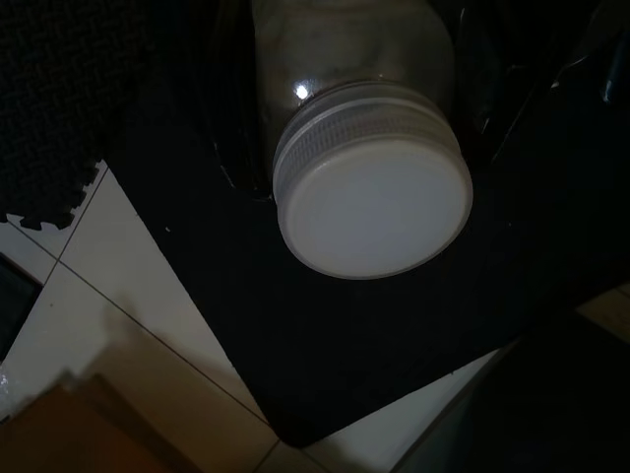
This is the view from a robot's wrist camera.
Operator: Pixel (43, 89) is how far from the camera (cm)?
Robot: Pixel (43, 89) lies at roughly 60.9 cm from the camera.
Operator: What's the range from the camera to pixel (88, 196) (cm)?
Robot: Pixel (88, 196) appears at a camera distance of 64.8 cm.
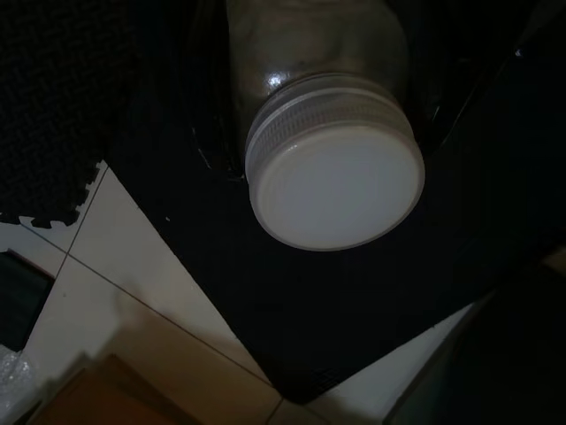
Operator: The white screw lid located at (335, 194) is how far from the camera (cm)?
Robot: The white screw lid located at (335, 194) lies at roughly 7.1 cm from the camera.
Operator: What's the range from the camera to pixel (403, 374) (cm)?
Robot: Pixel (403, 374) appears at a camera distance of 62.6 cm.
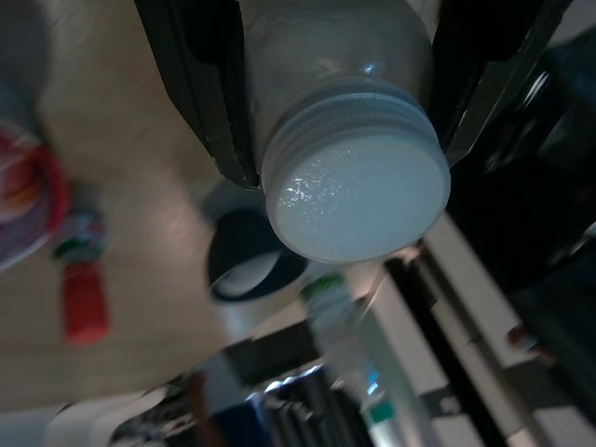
Operator: The white cap located at (355, 191) is how far from the camera (cm)?
Robot: The white cap located at (355, 191) lies at roughly 7.0 cm from the camera.
Operator: What's the range from the camera to pixel (284, 68) (cm)?
Robot: Pixel (284, 68) appears at a camera distance of 7.3 cm.
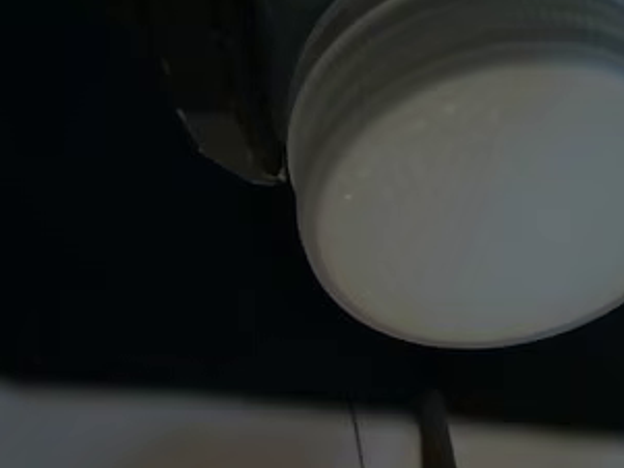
Operator: Pixel (407, 108) is how far from the camera (cm)?
Robot: Pixel (407, 108) lies at roughly 6.6 cm from the camera.
Operator: What's the range from the camera to pixel (403, 23) (cm)?
Robot: Pixel (403, 23) appears at a camera distance of 6.8 cm.
